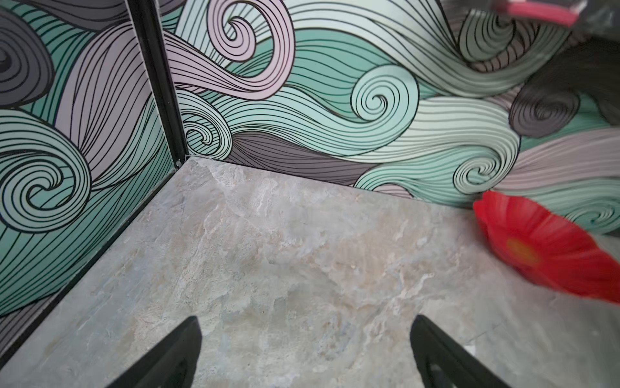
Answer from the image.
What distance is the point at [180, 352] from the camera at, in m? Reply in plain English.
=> I'd estimate 0.077 meters.
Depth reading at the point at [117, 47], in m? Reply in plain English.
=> Roughly 0.353 meters.
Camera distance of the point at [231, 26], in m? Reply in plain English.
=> The camera is 0.393 meters from the point at [231, 26].
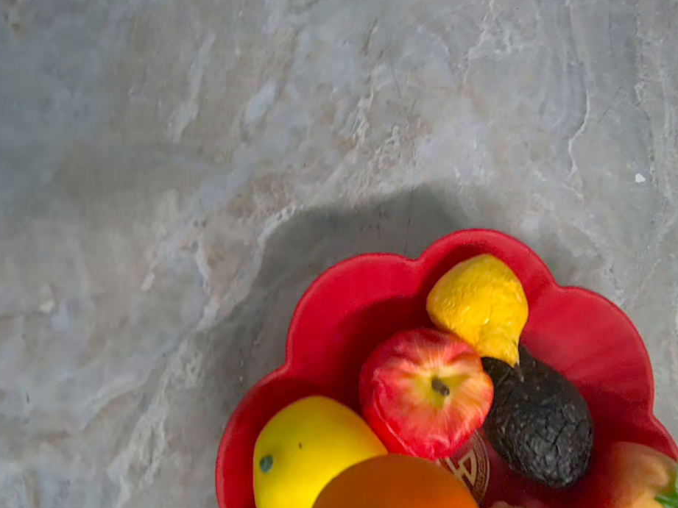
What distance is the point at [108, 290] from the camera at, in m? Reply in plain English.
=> I'd estimate 0.300 meters.
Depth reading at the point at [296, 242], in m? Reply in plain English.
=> Roughly 0.318 meters.
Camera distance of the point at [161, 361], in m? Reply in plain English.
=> The camera is 0.294 meters from the point at [161, 361].
